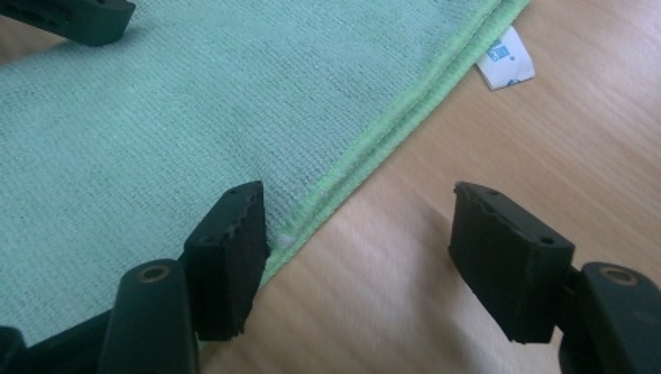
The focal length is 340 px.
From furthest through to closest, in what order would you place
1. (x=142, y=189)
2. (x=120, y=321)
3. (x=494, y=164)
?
(x=494, y=164), (x=142, y=189), (x=120, y=321)

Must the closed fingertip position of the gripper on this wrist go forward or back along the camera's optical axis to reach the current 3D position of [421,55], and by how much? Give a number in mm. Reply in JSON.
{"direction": "forward", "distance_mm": 21}

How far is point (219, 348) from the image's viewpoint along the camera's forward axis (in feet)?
0.319

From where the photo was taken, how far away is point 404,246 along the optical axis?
0.109 m

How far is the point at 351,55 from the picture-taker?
0.395 feet

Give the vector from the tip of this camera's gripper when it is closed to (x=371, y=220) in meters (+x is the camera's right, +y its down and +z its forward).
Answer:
(0.005, 0.005, 0.000)

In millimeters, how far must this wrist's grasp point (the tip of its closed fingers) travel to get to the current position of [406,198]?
18

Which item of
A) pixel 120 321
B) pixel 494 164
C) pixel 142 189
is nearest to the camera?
pixel 120 321

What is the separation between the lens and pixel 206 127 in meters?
0.105

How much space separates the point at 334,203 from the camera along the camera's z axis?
0.370 feet

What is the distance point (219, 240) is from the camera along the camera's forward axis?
0.065 metres

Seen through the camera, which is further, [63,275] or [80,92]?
[80,92]

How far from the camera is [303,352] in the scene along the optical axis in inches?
3.83

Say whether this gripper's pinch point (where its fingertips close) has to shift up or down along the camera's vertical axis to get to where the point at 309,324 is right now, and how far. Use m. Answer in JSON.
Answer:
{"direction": "down", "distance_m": 0.034}

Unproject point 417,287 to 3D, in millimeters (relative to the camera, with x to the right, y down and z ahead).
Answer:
(27, 31, 105)

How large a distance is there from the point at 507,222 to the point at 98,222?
10.3 cm

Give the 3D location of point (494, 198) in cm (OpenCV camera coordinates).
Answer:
(3.9, 0.3, 8.0)

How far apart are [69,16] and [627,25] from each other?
22.4 cm

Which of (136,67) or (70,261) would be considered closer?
(70,261)

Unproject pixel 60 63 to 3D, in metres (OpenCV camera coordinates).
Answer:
(-0.095, -0.043, 0.118)

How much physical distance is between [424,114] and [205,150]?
7.8 cm

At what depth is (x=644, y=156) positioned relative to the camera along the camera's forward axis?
123 millimetres

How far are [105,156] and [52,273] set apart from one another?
34 mm

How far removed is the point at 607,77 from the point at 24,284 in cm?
21.0

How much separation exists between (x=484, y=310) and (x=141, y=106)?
0.410 ft

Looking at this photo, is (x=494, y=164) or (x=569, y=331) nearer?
(x=569, y=331)

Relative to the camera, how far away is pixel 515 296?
6.7cm
